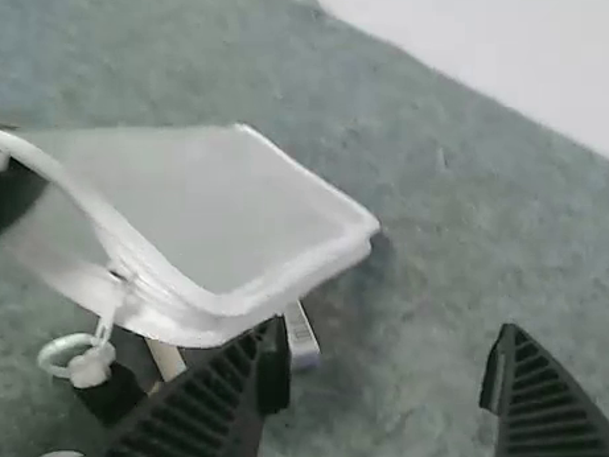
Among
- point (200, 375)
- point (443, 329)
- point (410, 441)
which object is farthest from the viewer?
point (443, 329)

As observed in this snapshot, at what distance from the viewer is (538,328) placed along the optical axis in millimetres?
367

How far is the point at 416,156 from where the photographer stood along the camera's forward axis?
18.88 inches

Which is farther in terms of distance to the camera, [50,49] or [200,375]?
[50,49]

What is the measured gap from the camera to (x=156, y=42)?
556mm

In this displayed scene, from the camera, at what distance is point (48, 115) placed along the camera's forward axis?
0.461 m

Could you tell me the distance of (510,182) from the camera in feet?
1.527

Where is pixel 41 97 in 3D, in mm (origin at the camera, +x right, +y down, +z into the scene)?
(-204, -103, 477)

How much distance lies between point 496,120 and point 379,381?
0.959 ft

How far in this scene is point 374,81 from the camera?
0.549 meters

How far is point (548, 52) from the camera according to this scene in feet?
1.596

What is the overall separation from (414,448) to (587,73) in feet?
1.119

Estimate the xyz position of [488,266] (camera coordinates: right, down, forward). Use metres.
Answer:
(0.125, 0.026, 0.399)

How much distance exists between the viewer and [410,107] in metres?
0.528

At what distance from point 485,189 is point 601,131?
0.127 metres

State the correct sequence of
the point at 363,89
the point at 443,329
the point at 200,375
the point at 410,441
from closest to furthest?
the point at 200,375 < the point at 410,441 < the point at 443,329 < the point at 363,89

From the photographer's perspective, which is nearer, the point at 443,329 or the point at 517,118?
the point at 443,329

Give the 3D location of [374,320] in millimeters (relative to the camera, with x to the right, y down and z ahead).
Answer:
(43, 56, 361)

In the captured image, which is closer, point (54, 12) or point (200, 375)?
point (200, 375)

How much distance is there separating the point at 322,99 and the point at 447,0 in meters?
0.145

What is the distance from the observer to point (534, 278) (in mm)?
395

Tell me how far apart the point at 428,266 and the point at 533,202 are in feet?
0.381

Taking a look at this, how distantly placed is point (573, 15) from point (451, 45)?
0.394ft
